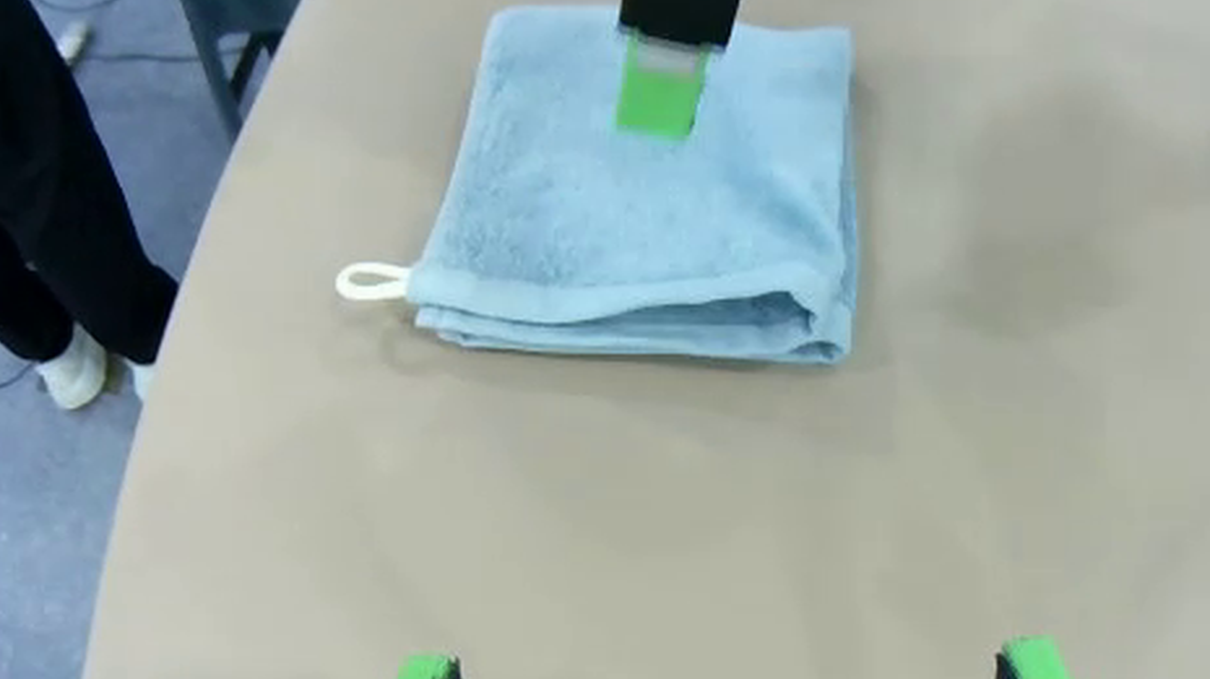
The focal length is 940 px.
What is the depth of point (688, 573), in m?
0.34
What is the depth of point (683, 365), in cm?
37.4
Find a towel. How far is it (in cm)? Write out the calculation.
Location: (633, 191)
Endpoints: (453, 174), (853, 191)
Apparent span = √((853 − 453)² + (191 − 174)²) = 400 px
True span ≈ 17.7 cm
Depth = focal length × true span / apparent span = 940 × 17.7 / 400 = 41.6 cm
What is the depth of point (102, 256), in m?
1.00
